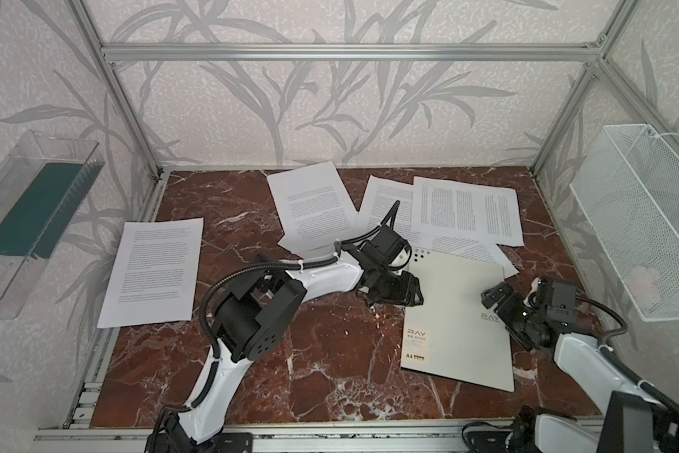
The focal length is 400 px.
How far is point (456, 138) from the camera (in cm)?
120.7
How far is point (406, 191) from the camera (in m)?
1.19
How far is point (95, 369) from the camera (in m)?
0.88
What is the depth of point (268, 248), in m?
1.06
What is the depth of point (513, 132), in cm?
119.2
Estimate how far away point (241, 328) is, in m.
0.55
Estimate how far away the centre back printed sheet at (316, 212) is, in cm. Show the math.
Actual size ≈ 21.3 cm
Edge pixels: (280, 221), (353, 204)
Size in the image = sqrt((353 - 280)^2 + (221 - 204)^2) = 75 px
Distance = focal length * actual size / size in the image = 400 * 21.3 / 75 = 113.6 cm
